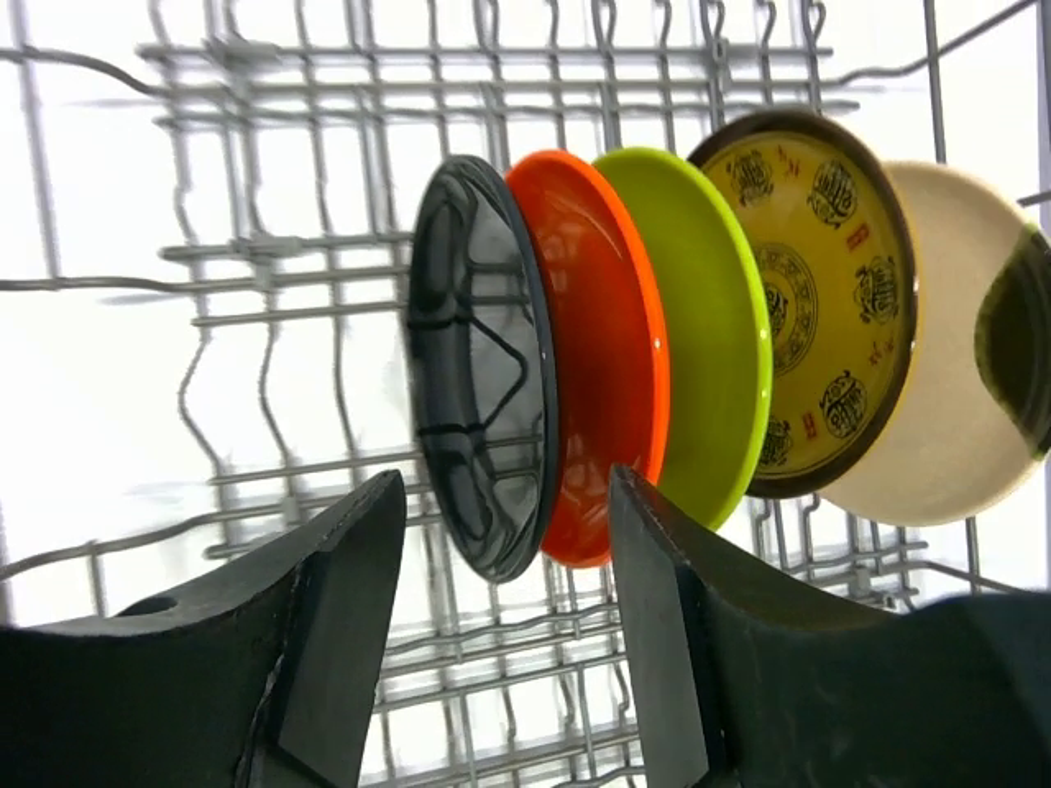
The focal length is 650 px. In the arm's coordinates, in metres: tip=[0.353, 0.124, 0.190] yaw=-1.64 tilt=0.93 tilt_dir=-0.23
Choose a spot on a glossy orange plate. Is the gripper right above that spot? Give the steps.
Glossy orange plate: pixel (603, 299)
Spot straight below the gripper: (448, 453)
Offset right in the image ≈ 0.037 m
Offset up in the image ≈ 0.051 m
Image right, in the arm's axes = (cos(yaw), sin(yaw)) = (cos(-1.64), sin(-1.64)) = (-0.069, -0.998)
Image up, in the arm's axes = (-sin(yaw), cos(yaw)) = (0.998, -0.069)
Move = offset right × image right + offset up × image up = 0.037 × (-0.069, -0.998) + 0.051 × (0.998, -0.069) = (0.048, -0.040) m
Goal = tip + move = (0.353, 0.124) + (0.048, -0.040) = (0.401, 0.084) m
Length of the move = √(0.048² + (-0.040)²) = 0.062 m
Lined up (within 0.02 m)? 0.062 ≥ 0.02, so no
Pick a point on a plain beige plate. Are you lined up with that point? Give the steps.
Plain beige plate: pixel (964, 435)
Spot straight below the gripper: (448, 453)
Offset right in the image ≈ 0.189 m
Offset up in the image ≈ 0.007 m
Image right, in the arm's axes = (cos(yaw), sin(yaw)) = (cos(-1.64), sin(-1.64)) = (-0.069, -0.998)
Image up, in the arm's axes = (-sin(yaw), cos(yaw)) = (0.998, -0.069)
Move = offset right × image right + offset up × image up = 0.189 × (-0.069, -0.998) + 0.007 × (0.998, -0.069) = (-0.006, -0.189) m
Goal = tip + move = (0.353, 0.124) + (-0.006, -0.189) = (0.347, -0.065) m
Length of the move = √((-0.006)² + (-0.189)²) = 0.189 m
Lined up (within 0.02 m)? 0.189 ≥ 0.02, so no
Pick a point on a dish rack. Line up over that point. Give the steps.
Dish rack: pixel (289, 127)
Spot straight below the gripper: (448, 453)
Offset right in the image ≈ -0.071 m
Offset up in the image ≈ 0.146 m
Image right, in the arm's axes = (cos(yaw), sin(yaw)) = (cos(-1.64), sin(-1.64)) = (-0.069, -0.998)
Image up, in the arm's axes = (-sin(yaw), cos(yaw)) = (0.998, -0.069)
Move = offset right × image right + offset up × image up = -0.071 × (-0.069, -0.998) + 0.146 × (0.998, -0.069) = (0.151, 0.061) m
Goal = tip + move = (0.353, 0.124) + (0.151, 0.061) = (0.504, 0.185) m
Length of the move = √(0.151² + 0.061²) = 0.163 m
Lined up before the move (within 0.02 m)? 0.163 ≥ 0.02, so no
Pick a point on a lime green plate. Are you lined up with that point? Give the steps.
Lime green plate: pixel (710, 283)
Spot straight below the gripper: (448, 453)
Offset right in the image ≈ 0.067 m
Offset up in the image ≈ 0.056 m
Image right, in the arm's axes = (cos(yaw), sin(yaw)) = (cos(-1.64), sin(-1.64)) = (-0.069, -0.998)
Image up, in the arm's axes = (-sin(yaw), cos(yaw)) = (0.998, -0.069)
Move = offset right × image right + offset up × image up = 0.067 × (-0.069, -0.998) + 0.056 × (0.998, -0.069) = (0.051, -0.071) m
Goal = tip + move = (0.353, 0.124) + (0.051, -0.071) = (0.404, 0.053) m
Length of the move = √(0.051² + (-0.071)²) = 0.087 m
Lined up (within 0.02 m)? 0.087 ≥ 0.02, so no
